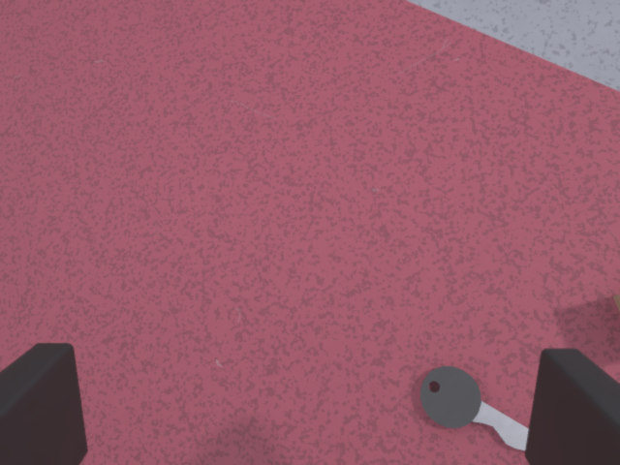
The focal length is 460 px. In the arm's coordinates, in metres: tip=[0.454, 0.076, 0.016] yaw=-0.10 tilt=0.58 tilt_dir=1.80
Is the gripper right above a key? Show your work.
Key: at (466, 405)
Going straight down, the gripper lands at: (353, 384)
Error right in the image ~ 0.040 m
Error up in the image ~ -0.006 m
Image right, in the arm's axes = (cos(yaw), sin(yaw)) = (cos(-0.10), sin(-0.10)) = (0.995, -0.100)
Image up, in the arm's axes = (-sin(yaw), cos(yaw)) = (0.100, 0.995)
Move = error right * image right + error up * image up = 0.040 * (0.995, -0.100) + (-0.006) * (0.100, 0.995) = (0.039, -0.010) m
New position = tip + move = (0.454, 0.076) + (0.039, -0.010) = (0.493, 0.066) m
Distance to move = sqrt(0.039**2 + (-0.010)**2) = 0.040 m
Lined up (within 0.02 m)? 0.040 >= 0.02, so no
